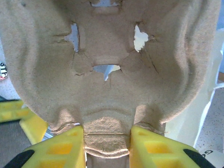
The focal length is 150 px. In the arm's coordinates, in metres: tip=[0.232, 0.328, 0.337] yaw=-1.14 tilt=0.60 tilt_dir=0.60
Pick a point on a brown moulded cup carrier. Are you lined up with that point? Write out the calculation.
Brown moulded cup carrier: at (105, 45)
Going straight down, the gripper lands at: (107, 134)
Gap right in the picture ≈ -0.001 m
Gap up in the picture ≈ 0.062 m
Picture right, in the arm's axes = (cos(yaw), sin(yaw)) = (cos(-1.14), sin(-1.14)) = (0.418, -0.909)
Picture up, in the arm's axes = (-sin(yaw), cos(yaw)) = (0.909, 0.418)
Move = gap right · picture right + gap up · picture up = -0.001 · (0.418, -0.909) + 0.062 · (0.909, 0.418) = (0.056, 0.027) m
New position = tip + move = (0.232, 0.328) + (0.056, 0.027) = (0.288, 0.355) m
Length of the move = √(0.056² + 0.027²) = 0.062 m
Lined up (within 0.02 m)? 0.062 ≥ 0.02, so no
